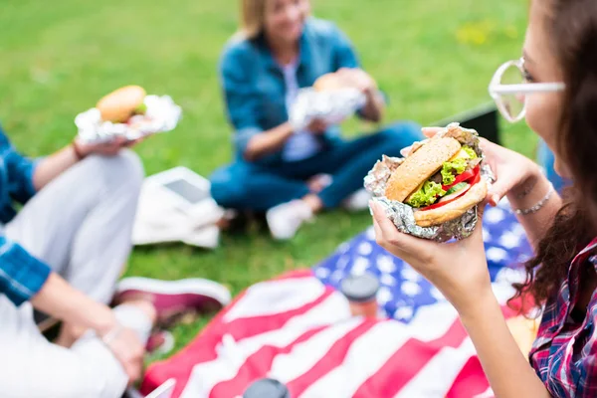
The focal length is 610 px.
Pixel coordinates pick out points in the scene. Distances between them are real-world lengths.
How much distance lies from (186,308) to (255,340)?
24.2 inches

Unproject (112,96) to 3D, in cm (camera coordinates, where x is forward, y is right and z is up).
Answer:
(245, -75, 42)

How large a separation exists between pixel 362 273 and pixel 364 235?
272 mm

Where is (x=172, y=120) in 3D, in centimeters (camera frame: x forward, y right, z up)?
(242, -50, 31)

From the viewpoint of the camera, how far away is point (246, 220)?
3.31 metres

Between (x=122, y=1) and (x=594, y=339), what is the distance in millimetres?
7910

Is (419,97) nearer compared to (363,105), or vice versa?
(363,105)

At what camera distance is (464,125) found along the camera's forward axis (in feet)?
8.69

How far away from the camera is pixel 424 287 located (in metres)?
2.34

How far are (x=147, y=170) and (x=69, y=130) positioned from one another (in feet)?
3.53

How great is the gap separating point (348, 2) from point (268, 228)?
14.7 ft

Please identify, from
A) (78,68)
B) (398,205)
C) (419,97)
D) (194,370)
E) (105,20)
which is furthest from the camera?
(105,20)

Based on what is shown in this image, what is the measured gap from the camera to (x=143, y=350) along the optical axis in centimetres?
217

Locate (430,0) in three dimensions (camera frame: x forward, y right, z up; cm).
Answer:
(655, 142, 215)

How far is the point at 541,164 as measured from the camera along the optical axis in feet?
8.70

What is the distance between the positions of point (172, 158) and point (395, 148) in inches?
62.0

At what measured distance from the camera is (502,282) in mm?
2207

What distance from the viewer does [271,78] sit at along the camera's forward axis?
321 centimetres

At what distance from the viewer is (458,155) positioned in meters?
1.38

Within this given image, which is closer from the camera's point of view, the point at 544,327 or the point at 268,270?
the point at 544,327

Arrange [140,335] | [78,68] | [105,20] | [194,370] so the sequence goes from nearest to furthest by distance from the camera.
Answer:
[194,370]
[140,335]
[78,68]
[105,20]

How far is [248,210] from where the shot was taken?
3.24 meters
